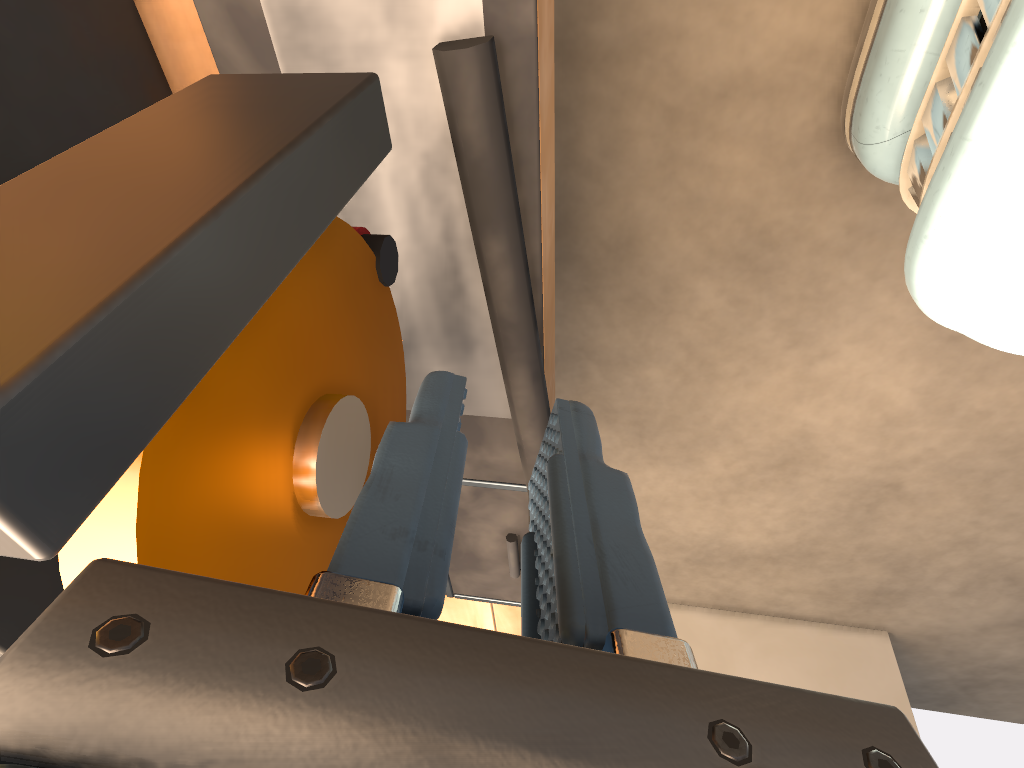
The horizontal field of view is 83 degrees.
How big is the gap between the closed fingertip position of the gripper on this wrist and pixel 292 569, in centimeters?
9.3

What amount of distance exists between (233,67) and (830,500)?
169.4 centimetres

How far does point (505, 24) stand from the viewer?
235mm

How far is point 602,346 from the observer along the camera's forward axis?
1.331m

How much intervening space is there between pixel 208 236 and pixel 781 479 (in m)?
1.647

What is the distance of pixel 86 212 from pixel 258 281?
33 mm

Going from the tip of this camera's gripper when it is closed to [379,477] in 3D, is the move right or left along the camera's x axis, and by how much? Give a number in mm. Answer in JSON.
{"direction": "left", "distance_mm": 20}

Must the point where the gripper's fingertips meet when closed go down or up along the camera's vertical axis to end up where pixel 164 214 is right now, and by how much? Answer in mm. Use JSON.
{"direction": "up", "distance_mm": 46}

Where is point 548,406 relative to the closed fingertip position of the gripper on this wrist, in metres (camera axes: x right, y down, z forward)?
(0.027, 0.002, 0.221)

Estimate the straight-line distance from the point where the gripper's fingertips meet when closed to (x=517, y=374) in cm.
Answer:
18.8

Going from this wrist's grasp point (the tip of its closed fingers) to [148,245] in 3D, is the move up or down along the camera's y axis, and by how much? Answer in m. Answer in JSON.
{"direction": "up", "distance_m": 0.038}

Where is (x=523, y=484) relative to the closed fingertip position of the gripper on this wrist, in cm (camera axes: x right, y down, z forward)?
(1.2, 6.4, 28.8)

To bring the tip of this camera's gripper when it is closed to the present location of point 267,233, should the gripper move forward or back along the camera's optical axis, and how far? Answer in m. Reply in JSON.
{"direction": "back", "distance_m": 0.023}

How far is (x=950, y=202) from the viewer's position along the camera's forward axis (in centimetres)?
54.4

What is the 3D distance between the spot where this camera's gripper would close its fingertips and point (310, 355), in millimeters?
78

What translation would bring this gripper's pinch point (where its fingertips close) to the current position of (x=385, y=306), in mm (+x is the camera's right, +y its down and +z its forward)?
(-52, -47, 101)

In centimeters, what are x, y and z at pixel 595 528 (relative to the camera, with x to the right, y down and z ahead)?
(1.5, 2.6, 10.2)

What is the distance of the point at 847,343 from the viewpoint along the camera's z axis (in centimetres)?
121.8

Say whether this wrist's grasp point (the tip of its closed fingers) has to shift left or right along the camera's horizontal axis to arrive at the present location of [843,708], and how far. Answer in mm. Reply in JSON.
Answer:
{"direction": "right", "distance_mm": 42}

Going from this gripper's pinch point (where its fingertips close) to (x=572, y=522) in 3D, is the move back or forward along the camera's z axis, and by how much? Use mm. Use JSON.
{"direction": "back", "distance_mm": 50}
